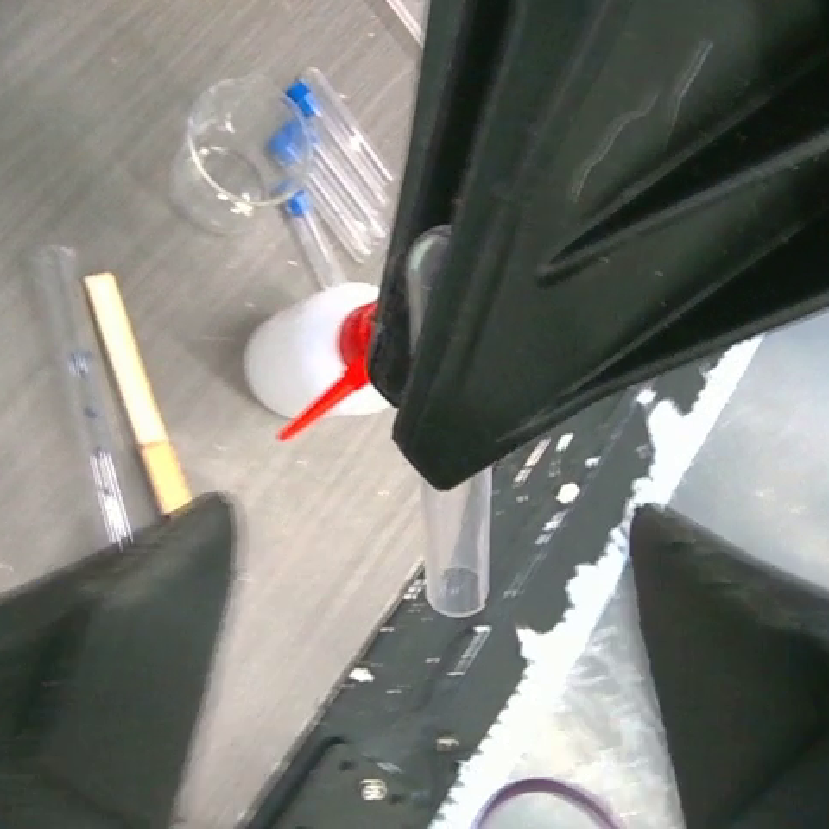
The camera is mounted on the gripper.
Using a camera frame where z increases straight out from the lens, is the z value of the wooden stick at x=113, y=320 larger than that of the long tube at x=458, y=508?
A: yes B: no
A

Which way should the wooden stick at x=113, y=320 slide to reach the farther side edge of the photo, left or right?
A: left B: right
B

To hold on to the wooden stick at x=113, y=320 with a single half-width crop, which side should I cut away, right or left?
A: right B: left
A

Would the wooden stick at x=113, y=320 need a longer hook than the long tube at x=458, y=508 to pull it in to the camera?
A: yes B: no
A

